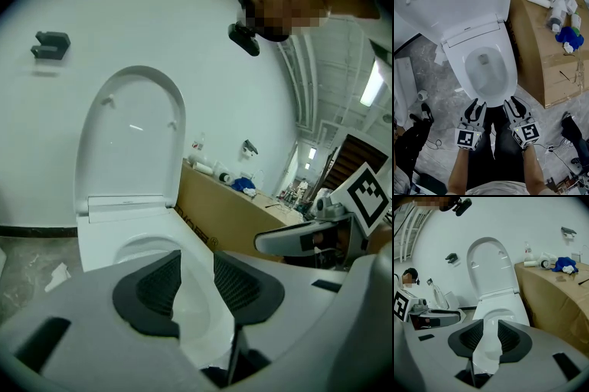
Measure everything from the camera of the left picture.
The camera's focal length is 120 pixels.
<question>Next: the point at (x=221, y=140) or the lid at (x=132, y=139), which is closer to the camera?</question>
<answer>The lid at (x=132, y=139), I think.</answer>
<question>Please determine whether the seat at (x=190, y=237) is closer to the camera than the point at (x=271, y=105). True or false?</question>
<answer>True</answer>
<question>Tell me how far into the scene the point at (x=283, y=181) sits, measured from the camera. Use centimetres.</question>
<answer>That's 311.0 cm.</answer>
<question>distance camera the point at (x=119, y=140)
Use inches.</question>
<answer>Close to 12.7 in.</answer>
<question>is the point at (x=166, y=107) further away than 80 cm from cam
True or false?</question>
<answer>False</answer>
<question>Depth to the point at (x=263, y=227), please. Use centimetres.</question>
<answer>It's roughly 29.3 cm from the lens.</answer>
